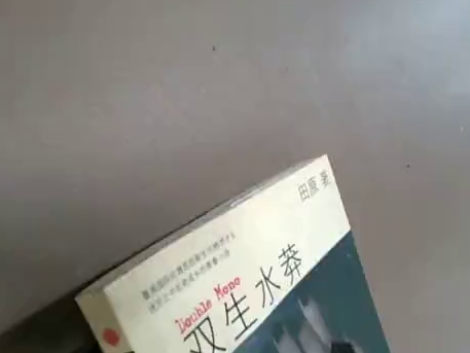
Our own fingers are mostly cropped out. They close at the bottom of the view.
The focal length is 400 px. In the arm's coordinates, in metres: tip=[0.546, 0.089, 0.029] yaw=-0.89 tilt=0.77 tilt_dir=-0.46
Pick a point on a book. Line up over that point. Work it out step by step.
Book: pixel (256, 309)
Going straight down, the gripper lands at: (226, 350)
Offset right in the image ≈ 0.016 m
Offset up in the image ≈ 0.015 m
Image right, in the arm's axes = (cos(yaw), sin(yaw)) = (cos(-0.89), sin(-0.89)) = (0.629, -0.777)
Image up, in the arm's axes = (-sin(yaw), cos(yaw)) = (0.777, 0.629)
Move = offset right × image right + offset up × image up = 0.016 × (0.629, -0.777) + 0.015 × (0.777, 0.629) = (0.022, -0.003) m
Goal = tip + move = (0.546, 0.089) + (0.022, -0.003) = (0.568, 0.086) m
Length of the move = √(0.022² + (-0.003)²) = 0.022 m
Lined up before the move (within 0.02 m)? 0.022 ≥ 0.02, so no
